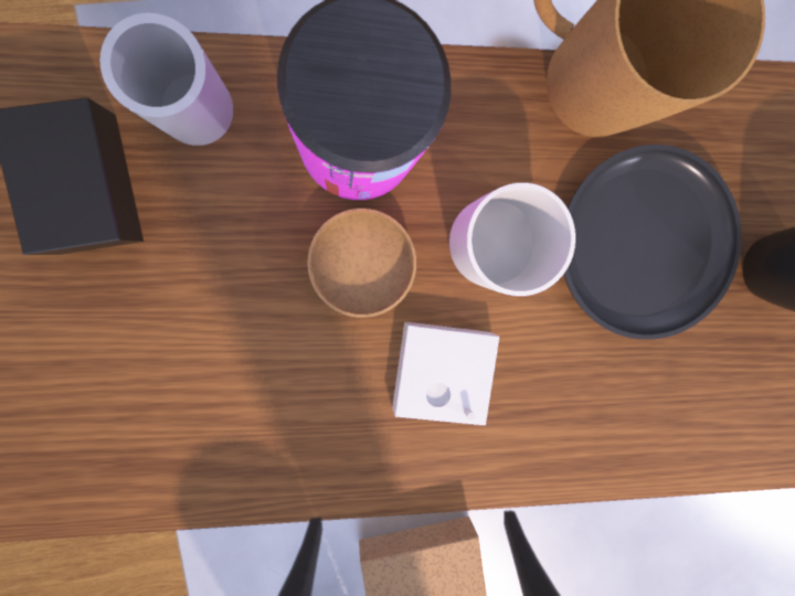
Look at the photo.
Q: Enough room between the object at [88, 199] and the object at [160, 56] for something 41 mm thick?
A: No.
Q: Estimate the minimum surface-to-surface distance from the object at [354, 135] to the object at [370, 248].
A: 7 mm.
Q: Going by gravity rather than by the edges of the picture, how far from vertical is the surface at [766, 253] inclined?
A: 11 degrees.
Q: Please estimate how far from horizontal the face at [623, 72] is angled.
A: 90 degrees.
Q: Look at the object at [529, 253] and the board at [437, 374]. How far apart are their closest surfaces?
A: 30 mm.
